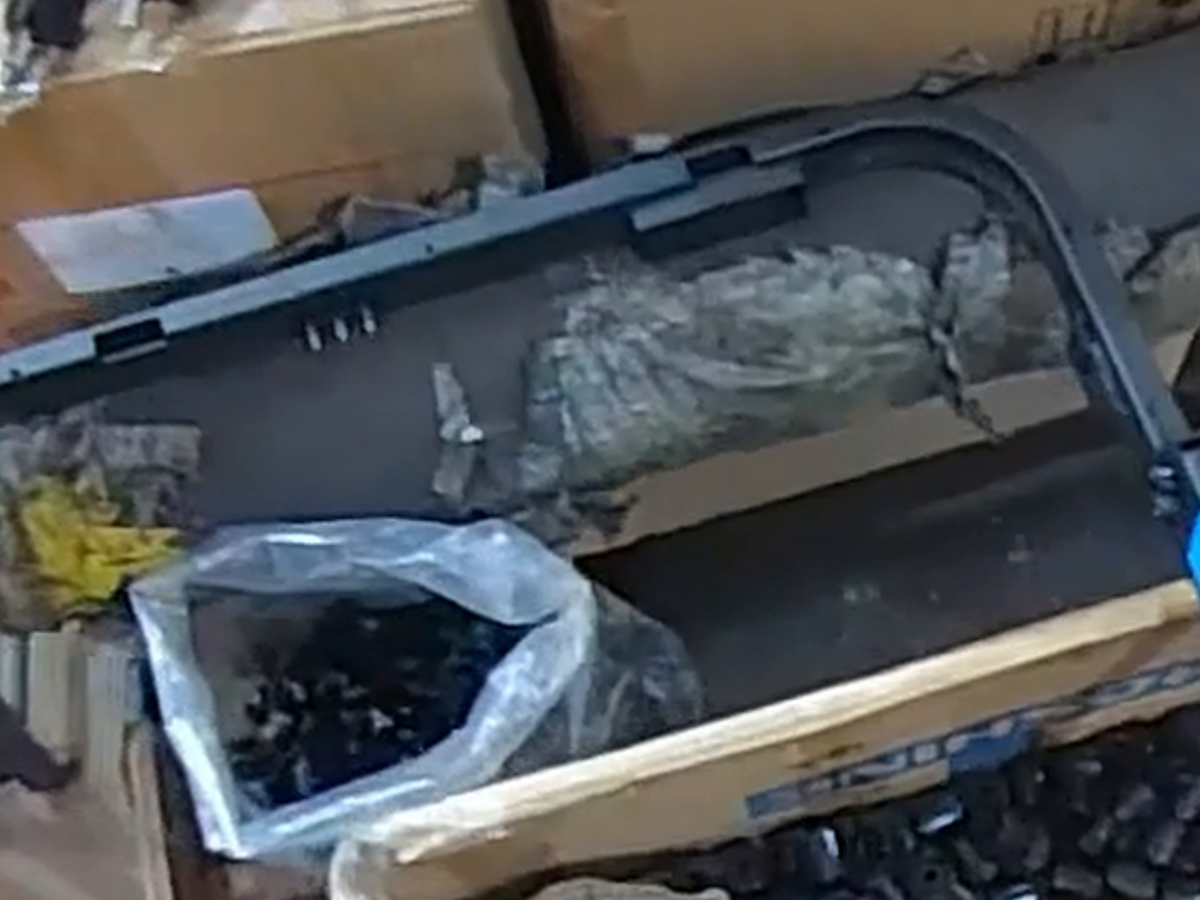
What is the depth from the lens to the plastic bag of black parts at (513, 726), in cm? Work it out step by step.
Edges: (193, 821), (681, 643)
Actual span across the view ~ 22.0 cm
Apparent span = sqrt((681 - 193)**2 + (821 - 643)**2) = 519 px
Focal length ~ 1640 px
Depth = focal length * actual span / apparent span = 1640 * 22.0 / 519 = 69.5 cm
